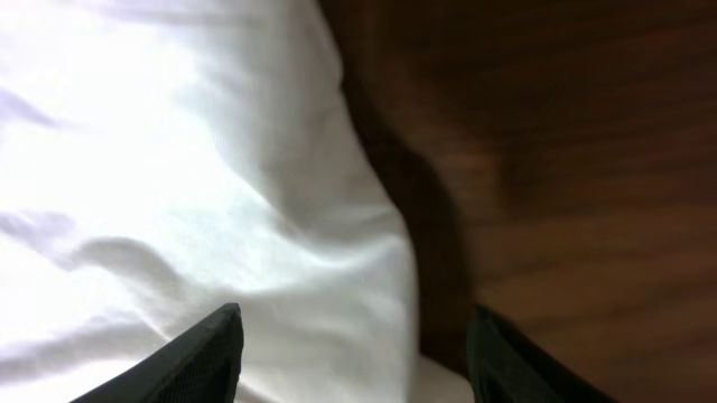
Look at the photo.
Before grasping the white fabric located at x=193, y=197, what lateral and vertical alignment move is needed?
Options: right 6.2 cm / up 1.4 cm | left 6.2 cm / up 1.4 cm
left 6.2 cm / up 1.4 cm
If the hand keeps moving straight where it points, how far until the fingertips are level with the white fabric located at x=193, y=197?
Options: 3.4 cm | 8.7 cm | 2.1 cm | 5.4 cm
5.4 cm
